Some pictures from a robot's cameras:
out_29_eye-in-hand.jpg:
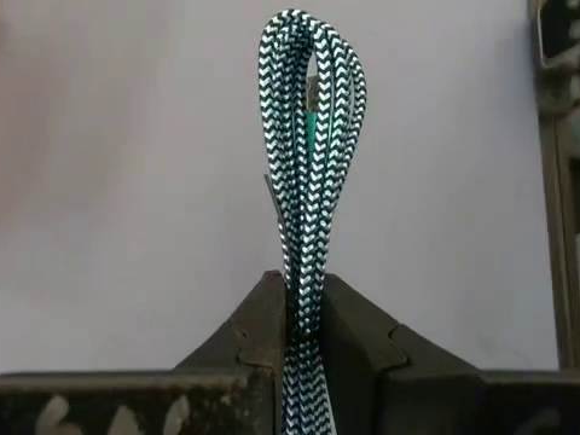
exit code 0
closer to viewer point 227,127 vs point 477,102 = point 227,127
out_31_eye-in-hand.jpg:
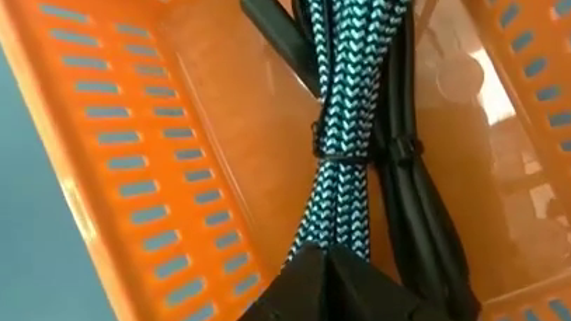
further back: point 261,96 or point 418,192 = point 261,96
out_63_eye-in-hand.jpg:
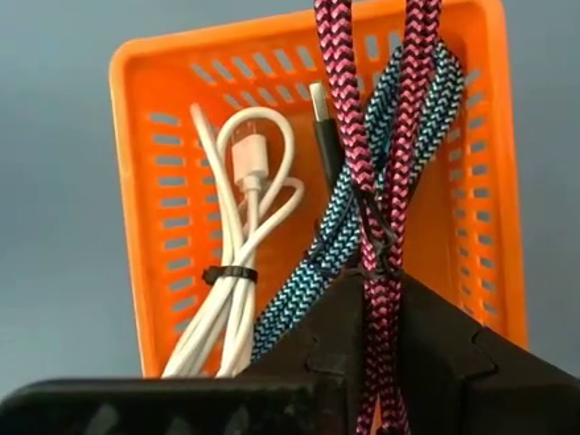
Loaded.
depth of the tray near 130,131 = 135 mm
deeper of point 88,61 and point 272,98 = point 88,61
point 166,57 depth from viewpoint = 134 mm
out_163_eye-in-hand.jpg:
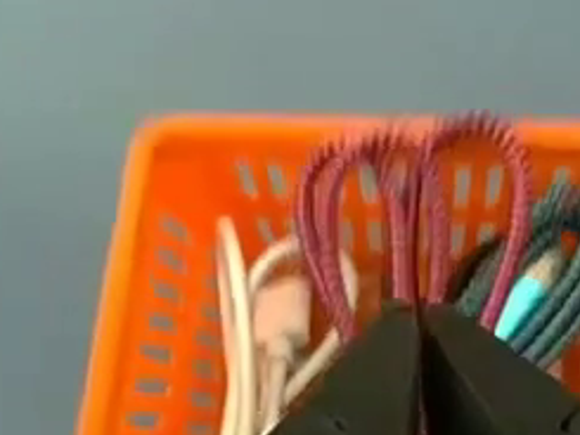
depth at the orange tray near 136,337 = 160 mm
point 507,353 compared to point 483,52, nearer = point 507,353
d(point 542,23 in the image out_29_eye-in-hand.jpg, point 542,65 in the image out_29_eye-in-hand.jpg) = 31 mm
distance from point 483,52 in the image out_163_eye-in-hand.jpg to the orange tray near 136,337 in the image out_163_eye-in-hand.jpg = 140 mm
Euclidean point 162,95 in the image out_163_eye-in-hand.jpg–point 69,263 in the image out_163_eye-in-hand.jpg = 60 mm
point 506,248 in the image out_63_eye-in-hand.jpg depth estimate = 111 mm
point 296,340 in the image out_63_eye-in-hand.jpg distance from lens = 68 mm
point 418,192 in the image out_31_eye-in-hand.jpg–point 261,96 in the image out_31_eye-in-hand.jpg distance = 65 mm
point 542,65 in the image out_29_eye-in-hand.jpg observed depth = 263 mm
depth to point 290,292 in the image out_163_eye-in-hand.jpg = 184 mm
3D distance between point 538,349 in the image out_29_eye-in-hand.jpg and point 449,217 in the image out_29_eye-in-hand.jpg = 94 mm
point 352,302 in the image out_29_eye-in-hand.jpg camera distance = 85 mm
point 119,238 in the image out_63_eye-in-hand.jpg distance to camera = 217 mm
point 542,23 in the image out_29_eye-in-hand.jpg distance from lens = 269 mm
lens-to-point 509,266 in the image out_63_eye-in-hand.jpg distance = 111 mm
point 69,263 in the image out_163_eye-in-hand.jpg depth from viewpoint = 234 mm
